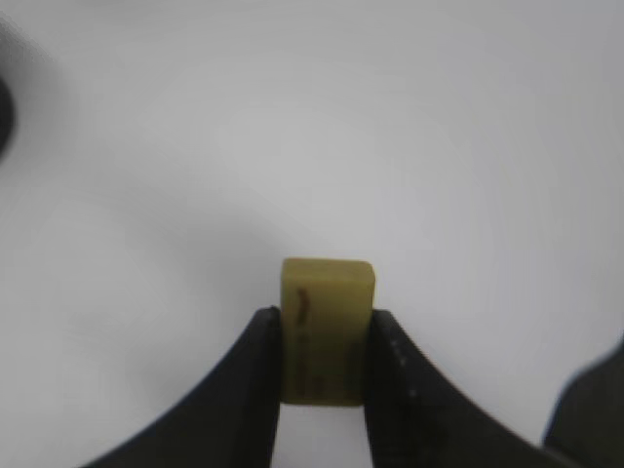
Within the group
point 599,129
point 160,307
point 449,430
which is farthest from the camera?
point 599,129

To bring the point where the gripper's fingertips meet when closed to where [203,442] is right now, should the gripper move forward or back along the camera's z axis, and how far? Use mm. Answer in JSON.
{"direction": "back", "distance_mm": 54}

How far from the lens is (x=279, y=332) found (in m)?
0.108

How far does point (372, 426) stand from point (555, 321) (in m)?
0.212

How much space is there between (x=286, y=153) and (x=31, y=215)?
131mm

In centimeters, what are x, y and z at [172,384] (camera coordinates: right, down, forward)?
(-6.6, 8.0, 22.8)

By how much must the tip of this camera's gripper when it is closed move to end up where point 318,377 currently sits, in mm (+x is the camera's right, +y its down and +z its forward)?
(-1, 2, -8)

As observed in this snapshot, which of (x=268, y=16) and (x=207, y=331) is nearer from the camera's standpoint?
(x=207, y=331)

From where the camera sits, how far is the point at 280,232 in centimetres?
25.8

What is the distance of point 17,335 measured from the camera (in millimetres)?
221

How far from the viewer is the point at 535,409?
0.260 m

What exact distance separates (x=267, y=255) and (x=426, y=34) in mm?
179

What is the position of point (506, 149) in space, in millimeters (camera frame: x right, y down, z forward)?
(121, -42, 301)

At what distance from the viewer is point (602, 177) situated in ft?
1.009

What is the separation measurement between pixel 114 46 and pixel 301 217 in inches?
5.51

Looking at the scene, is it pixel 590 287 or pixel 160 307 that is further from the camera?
pixel 590 287

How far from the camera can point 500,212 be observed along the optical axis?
288 mm

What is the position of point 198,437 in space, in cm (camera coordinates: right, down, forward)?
(-1.6, 3.1, 6.8)

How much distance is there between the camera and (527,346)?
26.9 centimetres

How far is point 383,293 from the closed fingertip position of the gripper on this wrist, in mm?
145

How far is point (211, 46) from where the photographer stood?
279mm

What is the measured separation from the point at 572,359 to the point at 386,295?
4.44 inches

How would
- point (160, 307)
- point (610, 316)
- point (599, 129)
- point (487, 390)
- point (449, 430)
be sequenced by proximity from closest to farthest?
point (449, 430) < point (160, 307) < point (487, 390) < point (610, 316) < point (599, 129)

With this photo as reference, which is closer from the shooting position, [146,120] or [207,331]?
[207,331]

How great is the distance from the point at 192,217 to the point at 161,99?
0.227 ft

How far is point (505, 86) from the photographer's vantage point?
0.313m

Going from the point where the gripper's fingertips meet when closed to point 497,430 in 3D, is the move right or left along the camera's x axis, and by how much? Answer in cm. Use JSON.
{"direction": "right", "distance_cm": 2.4}
